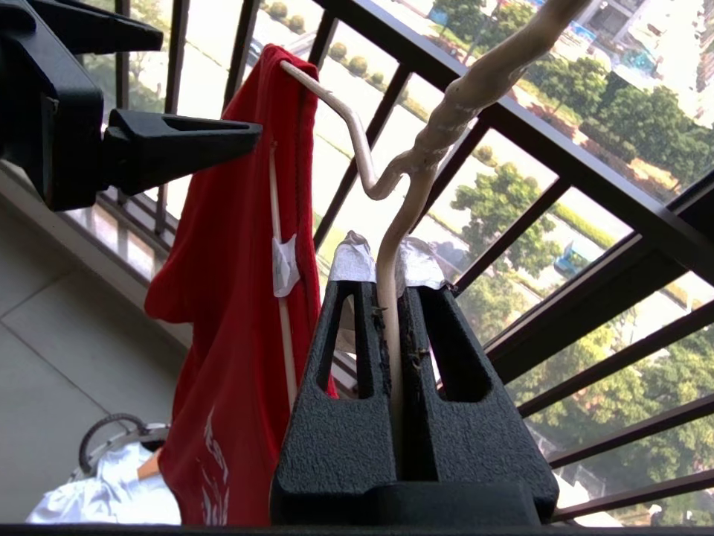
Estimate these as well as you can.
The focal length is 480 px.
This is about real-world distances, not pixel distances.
How far is it from pixel x=672, y=122 over to pixel x=602, y=411? Round it.
40 cm
What's the z-distance of pixel x=672, y=122 from the camera? Round it.
47 cm
What's the z-distance of pixel x=120, y=265 from the camera? Round it.
99 cm
Pixel x=529, y=386: less than 30 cm from camera? Yes or no?
no
